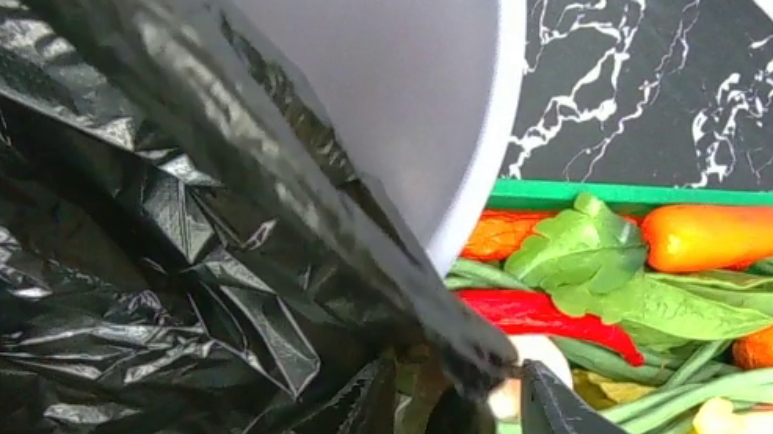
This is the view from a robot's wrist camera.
If the image gets a direction arrow showing which way the gripper must move to reach the leaf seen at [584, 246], does it point left or right? Right.
If the leaf were moved to the opposite side of the gripper, would it then be to the left of the gripper from the camera's view? Yes.
If the gripper visits the carrot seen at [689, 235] and then comes home, is the outward part of the trip rightward as seen from the wrist camera? Yes.
Would pushing the carrot toward the gripper mean moving it leftward in the camera's view? Yes.
